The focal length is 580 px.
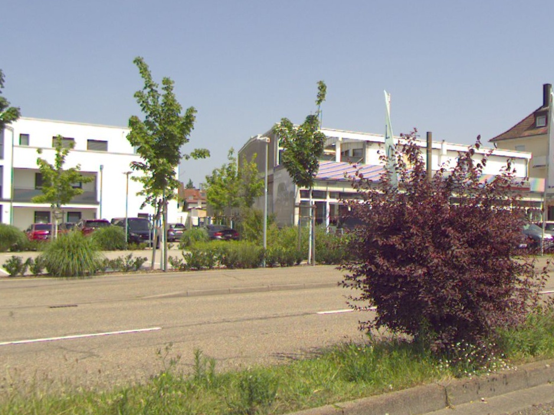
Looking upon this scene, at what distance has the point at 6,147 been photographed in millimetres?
44201

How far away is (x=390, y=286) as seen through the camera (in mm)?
5042

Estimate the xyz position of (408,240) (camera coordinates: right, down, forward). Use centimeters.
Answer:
(112, 27, 490)

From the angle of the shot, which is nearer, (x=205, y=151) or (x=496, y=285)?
(x=496, y=285)

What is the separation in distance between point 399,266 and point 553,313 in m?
2.79

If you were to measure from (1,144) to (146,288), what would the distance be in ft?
121

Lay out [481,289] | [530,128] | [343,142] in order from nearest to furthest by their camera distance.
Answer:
[481,289] < [343,142] < [530,128]

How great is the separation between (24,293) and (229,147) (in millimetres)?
27669

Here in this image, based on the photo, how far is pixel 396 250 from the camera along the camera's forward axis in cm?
500

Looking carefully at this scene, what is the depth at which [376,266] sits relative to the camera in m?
5.19

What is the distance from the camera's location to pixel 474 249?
16.4 ft

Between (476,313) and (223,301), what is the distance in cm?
645

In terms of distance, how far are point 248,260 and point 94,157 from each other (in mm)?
33590

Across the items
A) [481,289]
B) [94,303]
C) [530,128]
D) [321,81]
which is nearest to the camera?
[481,289]

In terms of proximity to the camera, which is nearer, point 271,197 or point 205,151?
point 205,151

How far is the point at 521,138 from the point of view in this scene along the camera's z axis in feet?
179

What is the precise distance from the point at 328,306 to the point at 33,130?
4288cm

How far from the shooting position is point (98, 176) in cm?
4778

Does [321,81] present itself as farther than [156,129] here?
Yes

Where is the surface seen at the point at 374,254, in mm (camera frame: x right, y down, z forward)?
(846, 391, 4964)

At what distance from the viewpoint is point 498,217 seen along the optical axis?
5175 millimetres

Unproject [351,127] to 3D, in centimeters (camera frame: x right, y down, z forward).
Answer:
(476, -488, 3687)

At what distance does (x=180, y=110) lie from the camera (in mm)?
15865
